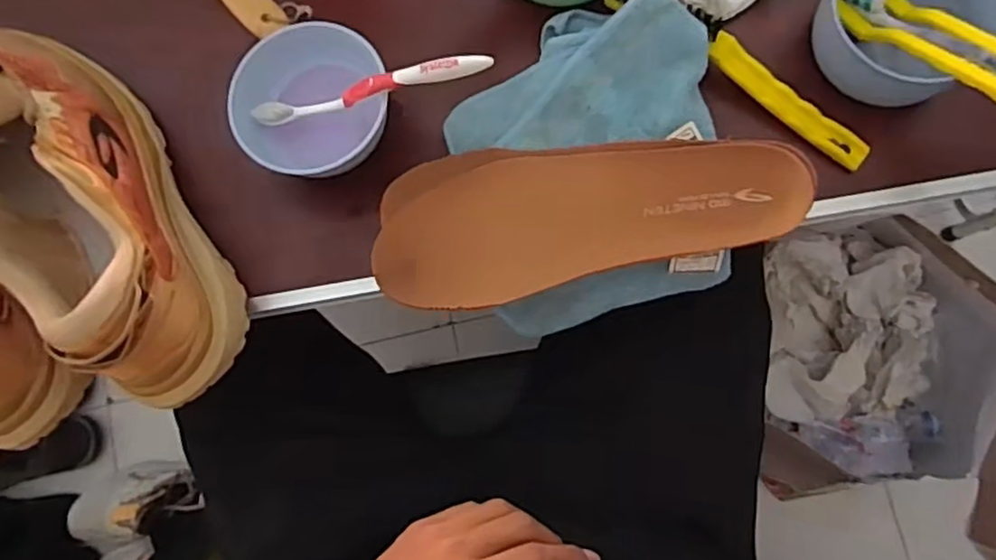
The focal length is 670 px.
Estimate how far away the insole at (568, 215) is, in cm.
47.2
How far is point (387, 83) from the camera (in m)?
0.458
